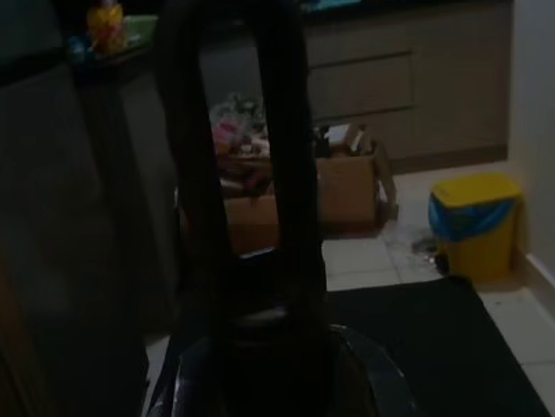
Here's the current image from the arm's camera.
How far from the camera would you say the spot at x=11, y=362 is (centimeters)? It's 59.4 centimeters away.
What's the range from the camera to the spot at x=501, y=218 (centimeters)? Maybe 108.1 centimeters.
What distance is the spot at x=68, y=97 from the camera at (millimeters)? 847 millimeters or so.
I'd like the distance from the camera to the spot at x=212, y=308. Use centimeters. It's 8.9 centimeters away.
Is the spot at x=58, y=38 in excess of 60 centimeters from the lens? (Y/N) Y
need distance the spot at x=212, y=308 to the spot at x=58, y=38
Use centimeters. 87.0 centimeters or so.
